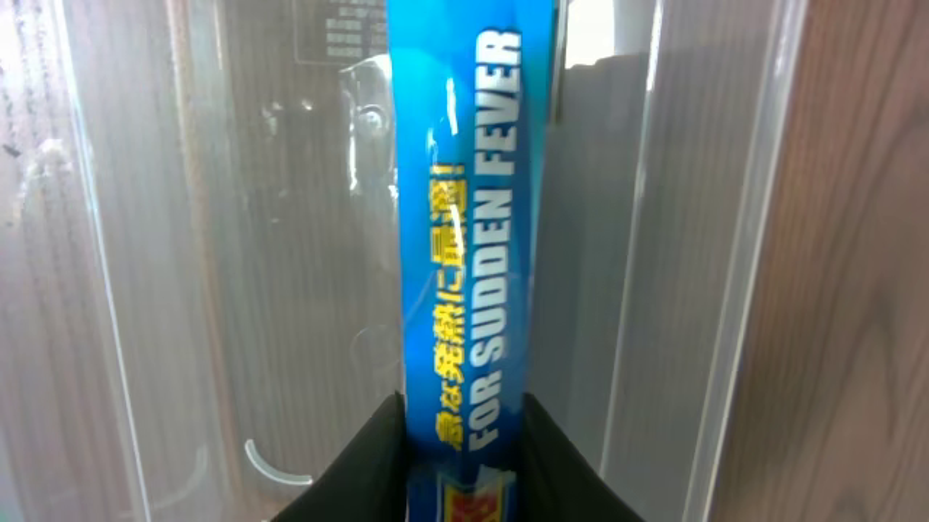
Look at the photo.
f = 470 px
the blue packet distance (gripper tips) (centimetres): 2.6
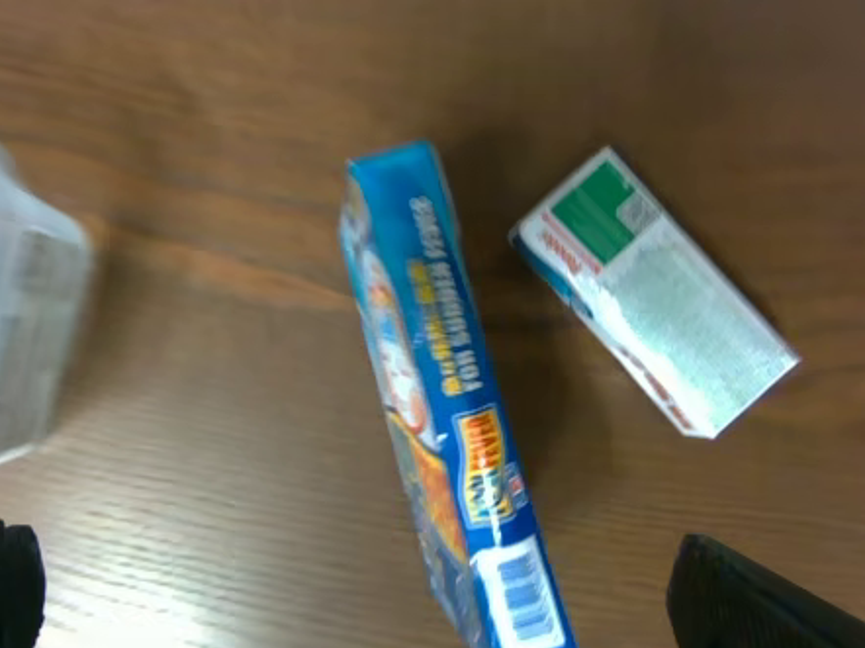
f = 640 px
the blue packet distance (gripper tips) (centimetres): 10.4
